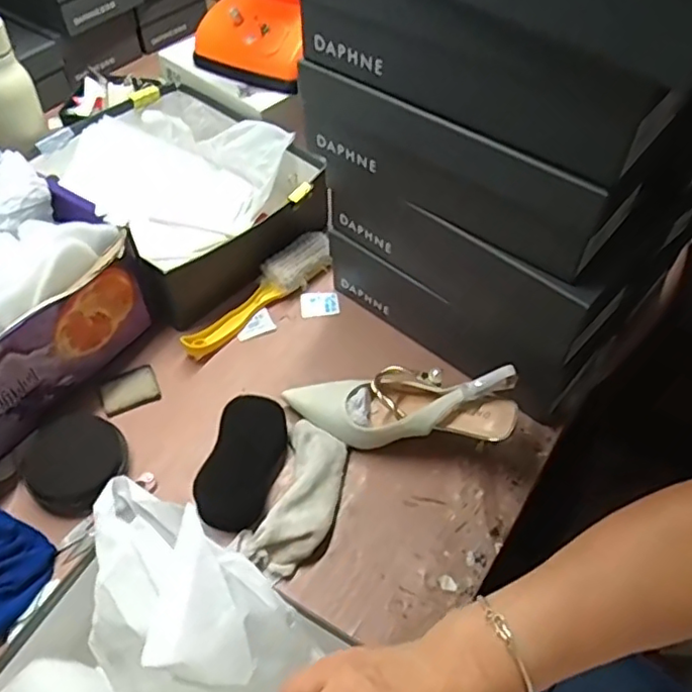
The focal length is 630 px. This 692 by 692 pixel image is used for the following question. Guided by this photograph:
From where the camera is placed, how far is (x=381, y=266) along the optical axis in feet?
2.233

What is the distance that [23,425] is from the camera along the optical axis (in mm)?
630

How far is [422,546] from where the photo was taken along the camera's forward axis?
586 mm

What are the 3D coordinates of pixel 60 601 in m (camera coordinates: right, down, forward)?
(-0.220, 0.197, 0.494)

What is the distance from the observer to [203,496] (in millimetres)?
602

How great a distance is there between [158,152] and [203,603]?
0.605m

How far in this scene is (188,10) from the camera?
1.130 metres

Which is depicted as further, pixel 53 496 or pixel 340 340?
pixel 340 340

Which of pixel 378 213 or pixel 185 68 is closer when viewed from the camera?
pixel 378 213

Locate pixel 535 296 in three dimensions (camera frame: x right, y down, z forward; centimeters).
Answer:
(16.4, -4.3, 54.8)

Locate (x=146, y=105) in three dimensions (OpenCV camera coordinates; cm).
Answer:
(-27.1, -32.8, 85.7)

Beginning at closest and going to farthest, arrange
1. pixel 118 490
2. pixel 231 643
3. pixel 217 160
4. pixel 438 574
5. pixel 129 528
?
pixel 231 643 < pixel 129 528 < pixel 118 490 < pixel 438 574 < pixel 217 160

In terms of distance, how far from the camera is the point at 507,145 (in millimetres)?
474

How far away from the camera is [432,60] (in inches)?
18.50

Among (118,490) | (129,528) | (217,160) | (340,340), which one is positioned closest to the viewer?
(129,528)

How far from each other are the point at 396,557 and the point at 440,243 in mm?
290

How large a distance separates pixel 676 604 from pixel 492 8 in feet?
1.224

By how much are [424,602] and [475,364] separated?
24.9 cm

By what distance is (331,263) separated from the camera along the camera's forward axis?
766mm

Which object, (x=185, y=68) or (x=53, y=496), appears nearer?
(x=53, y=496)

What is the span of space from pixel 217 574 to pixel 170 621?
3.9 cm

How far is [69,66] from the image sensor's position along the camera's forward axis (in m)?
0.995

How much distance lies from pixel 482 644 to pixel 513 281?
0.308 m
